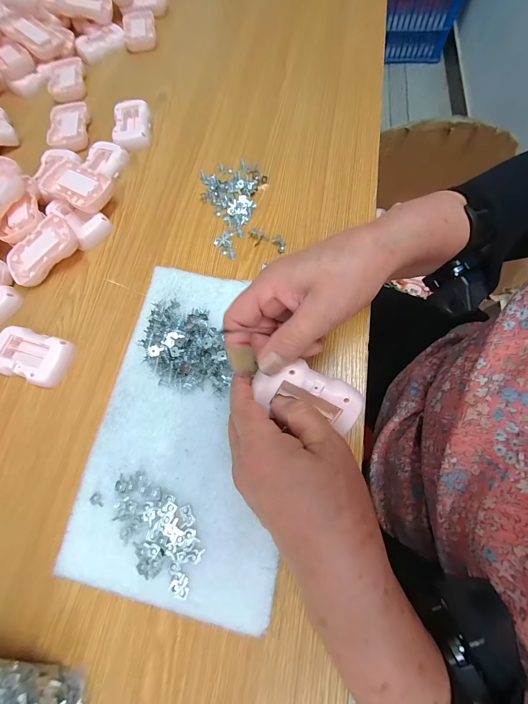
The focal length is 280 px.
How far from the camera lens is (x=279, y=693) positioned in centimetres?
21.0

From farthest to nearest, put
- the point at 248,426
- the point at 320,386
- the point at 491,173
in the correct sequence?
the point at 491,173 > the point at 320,386 > the point at 248,426

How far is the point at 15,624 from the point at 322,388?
31.8 cm

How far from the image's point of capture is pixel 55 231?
335mm

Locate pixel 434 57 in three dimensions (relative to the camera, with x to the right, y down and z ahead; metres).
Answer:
(0.885, -1.527, 1.469)

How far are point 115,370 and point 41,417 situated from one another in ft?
0.276

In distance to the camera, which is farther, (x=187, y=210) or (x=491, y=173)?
(x=187, y=210)

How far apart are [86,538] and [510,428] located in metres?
0.348

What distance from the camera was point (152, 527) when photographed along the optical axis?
24.2cm

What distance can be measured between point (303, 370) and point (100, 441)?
20.8 centimetres

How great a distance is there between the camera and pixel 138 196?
384mm

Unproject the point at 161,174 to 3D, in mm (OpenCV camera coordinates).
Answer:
(-145, -249, 398)

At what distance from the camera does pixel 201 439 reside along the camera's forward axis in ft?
0.865

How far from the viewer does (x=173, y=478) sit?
0.254m

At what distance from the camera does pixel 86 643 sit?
229 millimetres

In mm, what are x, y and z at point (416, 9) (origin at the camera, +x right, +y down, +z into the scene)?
(679, -1528, 1263)

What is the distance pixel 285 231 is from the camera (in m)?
0.344

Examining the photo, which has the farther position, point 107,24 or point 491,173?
point 107,24

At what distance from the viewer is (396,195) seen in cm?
102.3

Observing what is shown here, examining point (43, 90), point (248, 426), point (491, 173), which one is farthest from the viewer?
point (43, 90)

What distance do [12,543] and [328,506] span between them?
0.289 meters

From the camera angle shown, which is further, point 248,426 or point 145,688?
point 145,688

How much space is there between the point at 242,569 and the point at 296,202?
39.4cm
